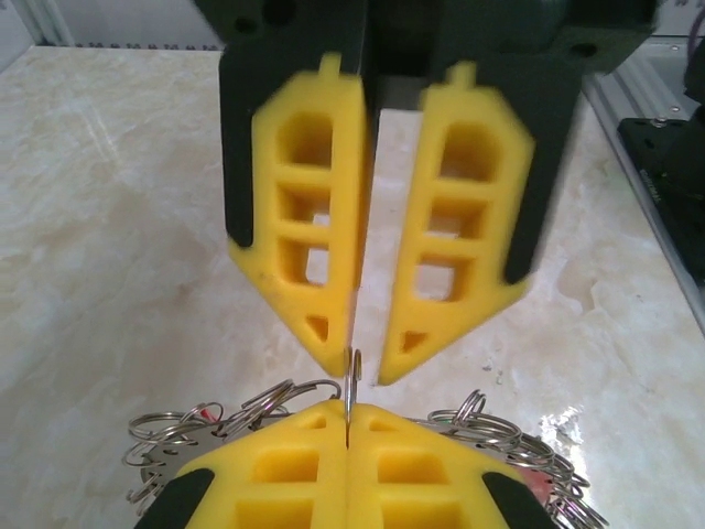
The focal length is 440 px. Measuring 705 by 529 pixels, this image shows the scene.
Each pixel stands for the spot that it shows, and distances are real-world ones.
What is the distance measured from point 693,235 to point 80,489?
44.6 cm

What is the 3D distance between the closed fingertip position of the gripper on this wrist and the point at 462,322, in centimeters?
3.3

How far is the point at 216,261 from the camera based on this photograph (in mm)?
333

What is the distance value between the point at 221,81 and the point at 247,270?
0.037 meters

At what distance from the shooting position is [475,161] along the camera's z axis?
84mm

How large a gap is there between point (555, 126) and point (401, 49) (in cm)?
4.2

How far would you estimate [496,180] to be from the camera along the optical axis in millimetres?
78

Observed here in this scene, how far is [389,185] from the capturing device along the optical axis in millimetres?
386

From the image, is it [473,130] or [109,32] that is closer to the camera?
[473,130]

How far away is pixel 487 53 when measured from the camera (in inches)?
2.83

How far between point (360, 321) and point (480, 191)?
22.5 cm

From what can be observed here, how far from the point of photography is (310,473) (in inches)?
2.88

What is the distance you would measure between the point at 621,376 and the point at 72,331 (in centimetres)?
36.2

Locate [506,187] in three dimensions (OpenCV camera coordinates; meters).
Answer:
(0.029, -0.014, 0.077)

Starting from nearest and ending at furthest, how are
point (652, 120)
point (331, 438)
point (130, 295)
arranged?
1. point (331, 438)
2. point (130, 295)
3. point (652, 120)

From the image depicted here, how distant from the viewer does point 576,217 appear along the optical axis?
356mm

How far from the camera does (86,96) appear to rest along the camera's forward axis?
1.628 feet

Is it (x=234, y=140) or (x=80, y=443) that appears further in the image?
(x=80, y=443)

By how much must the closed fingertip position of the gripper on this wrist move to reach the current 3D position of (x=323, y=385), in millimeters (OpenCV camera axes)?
(-14, 38, 173)

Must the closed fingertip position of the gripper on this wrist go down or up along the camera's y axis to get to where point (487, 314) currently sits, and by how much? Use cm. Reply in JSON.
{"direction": "up", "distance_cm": 2.5}

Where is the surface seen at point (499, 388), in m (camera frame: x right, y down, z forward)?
(0.094, 0.073, 0.264)

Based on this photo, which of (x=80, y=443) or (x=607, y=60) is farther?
(x=80, y=443)

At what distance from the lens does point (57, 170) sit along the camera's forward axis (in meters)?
0.410

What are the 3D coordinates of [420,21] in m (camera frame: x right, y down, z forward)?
(0.015, -0.049, 0.086)

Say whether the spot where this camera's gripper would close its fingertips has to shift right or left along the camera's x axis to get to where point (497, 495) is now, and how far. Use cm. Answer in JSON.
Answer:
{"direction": "right", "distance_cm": 2.0}

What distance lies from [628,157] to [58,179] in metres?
0.537

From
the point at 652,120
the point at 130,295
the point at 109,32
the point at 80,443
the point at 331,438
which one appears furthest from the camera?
the point at 109,32
